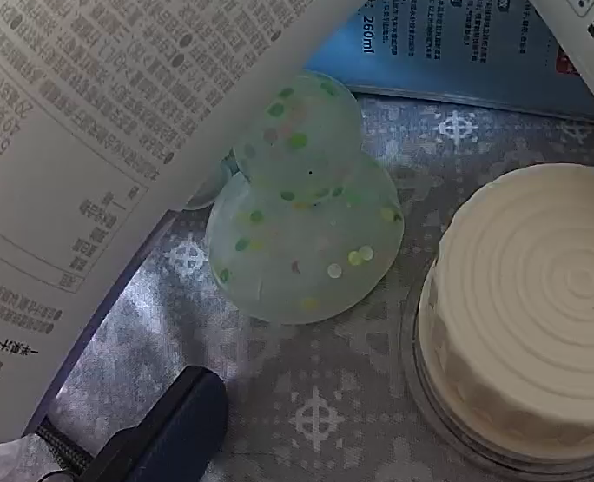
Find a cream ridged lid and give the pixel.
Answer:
(567, 293)

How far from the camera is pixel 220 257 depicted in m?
0.114

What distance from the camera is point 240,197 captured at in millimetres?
112

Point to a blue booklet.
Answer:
[428,16]

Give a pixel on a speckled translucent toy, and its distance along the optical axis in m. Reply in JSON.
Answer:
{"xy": [306, 215], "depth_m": 0.109}

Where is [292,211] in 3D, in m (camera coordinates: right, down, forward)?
(-0.001, -0.006, 0.109)

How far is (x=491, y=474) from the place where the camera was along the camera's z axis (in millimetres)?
86

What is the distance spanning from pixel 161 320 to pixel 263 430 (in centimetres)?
3.5

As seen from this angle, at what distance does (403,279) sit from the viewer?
0.112 metres

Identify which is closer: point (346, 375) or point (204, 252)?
point (346, 375)

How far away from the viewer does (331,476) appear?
0.301 feet

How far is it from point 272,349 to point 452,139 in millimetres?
66

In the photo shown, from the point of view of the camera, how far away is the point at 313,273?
0.109 meters

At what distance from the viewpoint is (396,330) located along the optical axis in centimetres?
10.6

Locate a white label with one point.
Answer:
(115, 68)

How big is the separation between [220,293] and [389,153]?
0.170 feet

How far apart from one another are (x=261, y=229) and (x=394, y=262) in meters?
0.029

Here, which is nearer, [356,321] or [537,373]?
[537,373]

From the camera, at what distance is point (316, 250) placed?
10.9 centimetres

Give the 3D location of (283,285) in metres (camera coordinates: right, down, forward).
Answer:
(-0.003, 0.009, 0.110)
